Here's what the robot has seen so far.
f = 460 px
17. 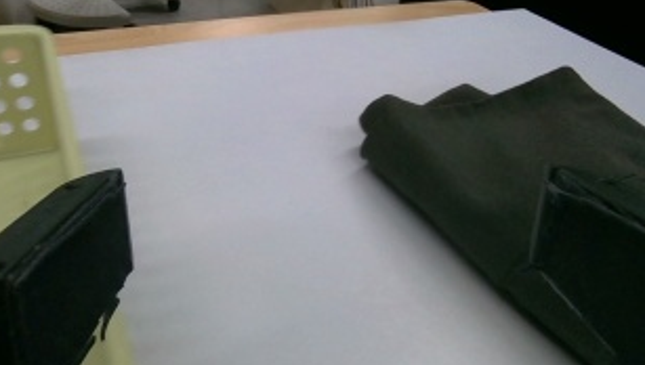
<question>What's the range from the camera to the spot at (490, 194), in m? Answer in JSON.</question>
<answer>{"result_m": 0.259}</answer>
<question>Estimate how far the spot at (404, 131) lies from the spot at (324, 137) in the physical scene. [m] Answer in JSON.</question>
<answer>{"result_m": 0.079}</answer>
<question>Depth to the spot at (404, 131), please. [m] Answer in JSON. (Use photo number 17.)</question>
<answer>{"result_m": 0.289}</answer>
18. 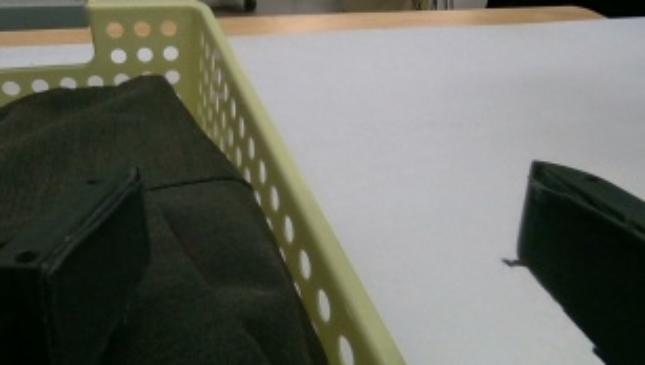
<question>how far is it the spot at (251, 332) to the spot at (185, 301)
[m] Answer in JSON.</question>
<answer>{"result_m": 0.017}</answer>
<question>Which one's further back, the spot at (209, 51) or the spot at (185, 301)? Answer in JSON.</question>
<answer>{"result": "spot at (209, 51)"}</answer>
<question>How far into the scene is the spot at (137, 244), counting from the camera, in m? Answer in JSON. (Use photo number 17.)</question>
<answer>{"result_m": 0.246}</answer>
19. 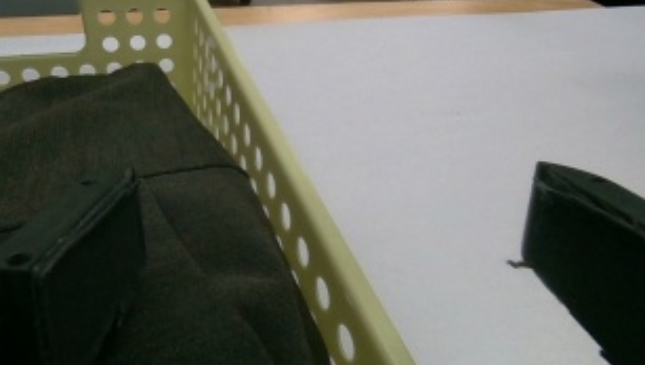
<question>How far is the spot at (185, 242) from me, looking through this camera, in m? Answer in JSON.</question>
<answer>{"result_m": 0.128}</answer>
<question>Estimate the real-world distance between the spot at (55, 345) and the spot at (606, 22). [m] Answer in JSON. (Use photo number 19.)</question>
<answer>{"result_m": 0.648}</answer>
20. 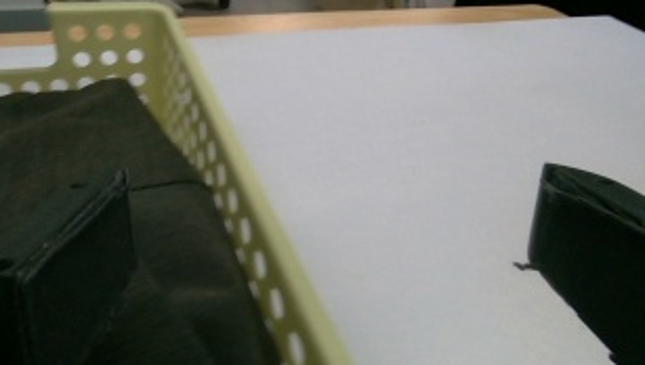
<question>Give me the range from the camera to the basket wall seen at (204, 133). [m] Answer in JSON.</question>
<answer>{"result_m": 0.194}</answer>
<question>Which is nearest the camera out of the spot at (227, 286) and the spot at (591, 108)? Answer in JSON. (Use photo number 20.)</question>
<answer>{"result": "spot at (227, 286)"}</answer>
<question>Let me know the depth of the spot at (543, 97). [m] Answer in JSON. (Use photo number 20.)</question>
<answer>{"result_m": 0.424}</answer>
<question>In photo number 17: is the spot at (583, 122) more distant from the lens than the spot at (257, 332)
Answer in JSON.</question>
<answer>{"result": true}</answer>
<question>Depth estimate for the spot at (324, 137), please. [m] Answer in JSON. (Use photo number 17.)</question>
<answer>{"result_m": 0.350}</answer>
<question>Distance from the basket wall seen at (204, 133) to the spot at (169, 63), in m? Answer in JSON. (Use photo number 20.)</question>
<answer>{"result_m": 0.084}</answer>
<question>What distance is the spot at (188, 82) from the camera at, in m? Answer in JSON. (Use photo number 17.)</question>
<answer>{"result_m": 0.382}</answer>
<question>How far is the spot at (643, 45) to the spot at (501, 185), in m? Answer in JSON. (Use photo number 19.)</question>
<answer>{"result_m": 0.349}</answer>
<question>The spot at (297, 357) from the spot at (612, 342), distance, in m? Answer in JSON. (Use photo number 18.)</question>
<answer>{"result_m": 0.063}</answer>
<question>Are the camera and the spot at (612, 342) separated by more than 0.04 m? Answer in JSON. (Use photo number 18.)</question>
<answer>{"result": true}</answer>
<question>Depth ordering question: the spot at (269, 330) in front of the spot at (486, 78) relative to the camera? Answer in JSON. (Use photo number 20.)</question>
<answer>{"result": true}</answer>
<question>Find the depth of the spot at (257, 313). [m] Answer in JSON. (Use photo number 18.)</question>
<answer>{"result_m": 0.110}</answer>
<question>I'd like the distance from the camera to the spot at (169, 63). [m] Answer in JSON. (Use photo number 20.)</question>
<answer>{"result_m": 0.252}</answer>
